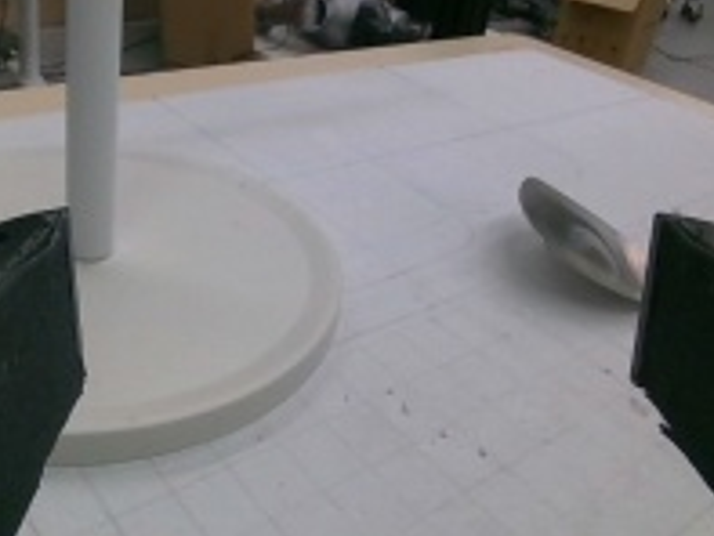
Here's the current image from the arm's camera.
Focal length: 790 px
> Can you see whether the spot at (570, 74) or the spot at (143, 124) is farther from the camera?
spot at (570, 74)
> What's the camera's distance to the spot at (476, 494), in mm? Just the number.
260
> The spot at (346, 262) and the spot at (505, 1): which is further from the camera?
spot at (505, 1)
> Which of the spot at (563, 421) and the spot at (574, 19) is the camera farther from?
spot at (574, 19)
